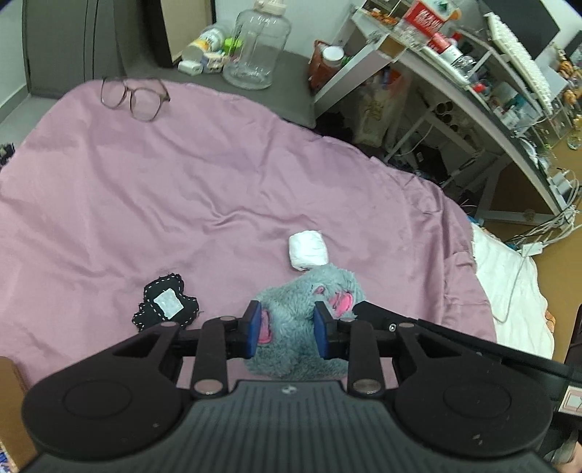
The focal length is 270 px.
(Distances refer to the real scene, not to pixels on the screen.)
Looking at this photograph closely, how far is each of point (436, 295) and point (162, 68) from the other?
714 millimetres

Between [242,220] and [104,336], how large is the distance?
20.6 centimetres

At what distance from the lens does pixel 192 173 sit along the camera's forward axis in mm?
323

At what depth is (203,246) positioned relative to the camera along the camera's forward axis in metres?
0.290

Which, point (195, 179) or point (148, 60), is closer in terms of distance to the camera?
point (195, 179)

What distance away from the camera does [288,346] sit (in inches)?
5.36

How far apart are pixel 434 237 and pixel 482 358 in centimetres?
42.0

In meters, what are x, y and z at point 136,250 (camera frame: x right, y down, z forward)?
(-0.163, 0.008, 0.259)

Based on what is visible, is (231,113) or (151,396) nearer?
(151,396)

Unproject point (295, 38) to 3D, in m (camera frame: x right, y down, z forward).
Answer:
(0.022, -0.666, 0.702)

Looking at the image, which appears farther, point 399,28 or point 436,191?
point 436,191

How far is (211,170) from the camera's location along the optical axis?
33.7 cm

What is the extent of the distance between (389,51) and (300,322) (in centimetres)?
43.8

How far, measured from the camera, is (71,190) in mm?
248

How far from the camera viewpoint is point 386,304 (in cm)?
33.9

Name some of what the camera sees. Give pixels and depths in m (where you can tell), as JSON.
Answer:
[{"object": "fluffy grey-blue plush toy", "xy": [294, 320], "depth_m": 0.140}, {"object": "small black stitched pouch", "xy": [166, 303], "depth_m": 0.234}, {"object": "clear jar", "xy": [256, 51]}, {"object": "cluttered white shelf", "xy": [473, 65], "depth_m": 0.477}, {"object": "pink bedsheet", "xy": [182, 189], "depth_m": 0.310}]

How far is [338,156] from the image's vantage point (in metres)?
0.444

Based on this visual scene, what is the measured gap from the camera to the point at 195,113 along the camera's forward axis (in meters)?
0.370
